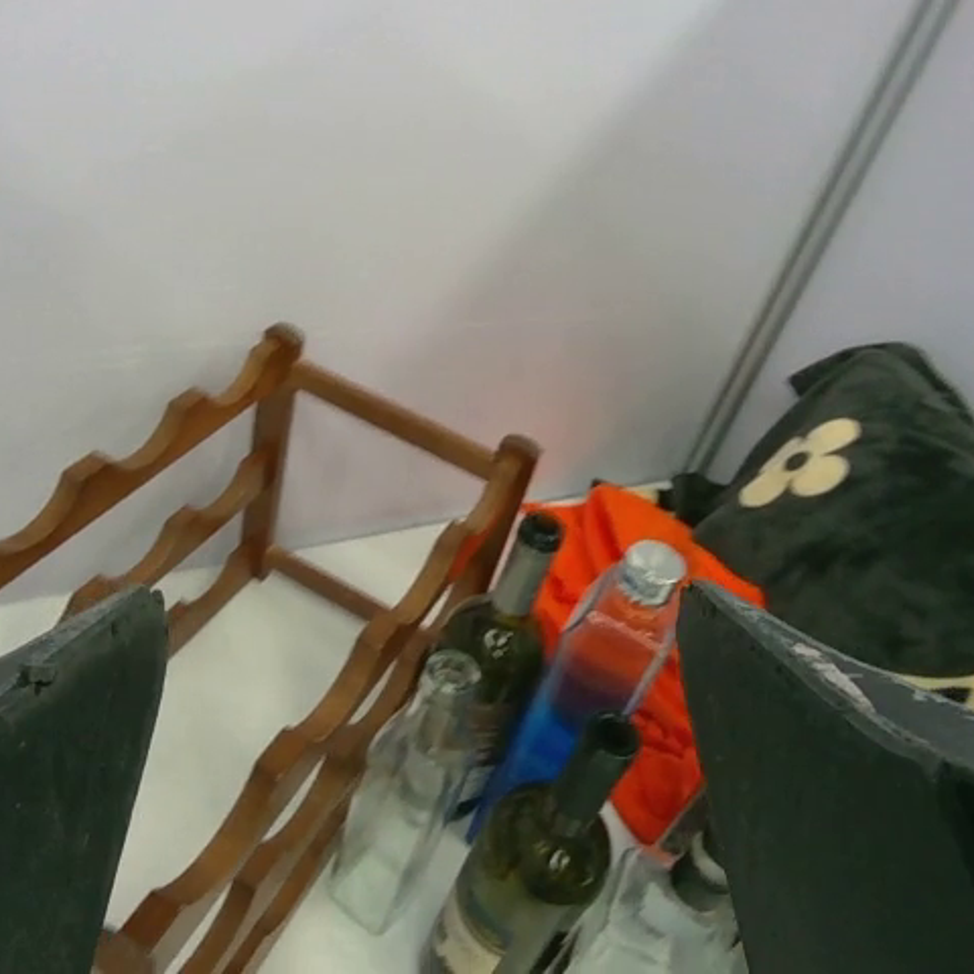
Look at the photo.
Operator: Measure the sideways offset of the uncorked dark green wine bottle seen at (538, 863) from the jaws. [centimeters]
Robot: 6.1 centimeters to the right
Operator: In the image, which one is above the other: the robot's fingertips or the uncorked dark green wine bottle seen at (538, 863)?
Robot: the robot's fingertips
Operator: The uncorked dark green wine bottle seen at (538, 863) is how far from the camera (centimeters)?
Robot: roughly 46.9 centimeters
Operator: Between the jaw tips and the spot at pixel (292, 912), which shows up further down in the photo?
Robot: the spot at pixel (292, 912)
